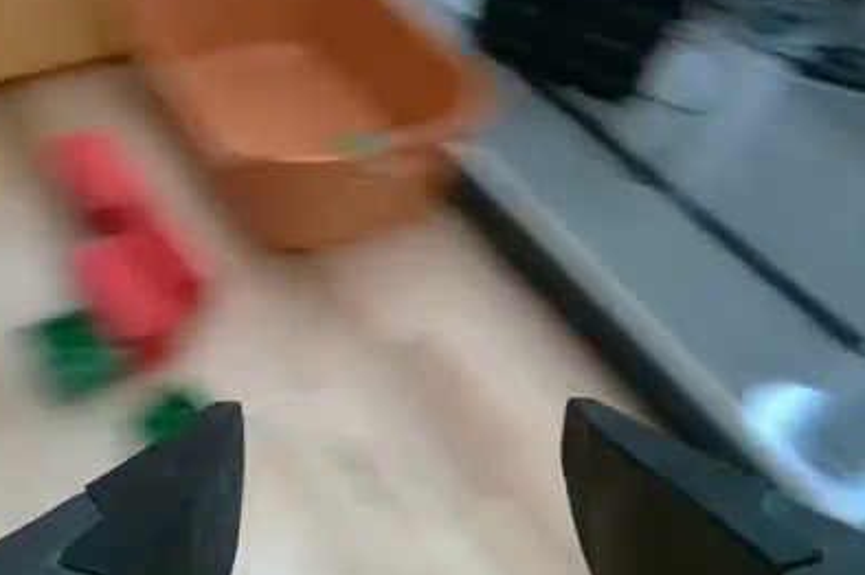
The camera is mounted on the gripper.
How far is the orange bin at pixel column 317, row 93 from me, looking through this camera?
19 inches
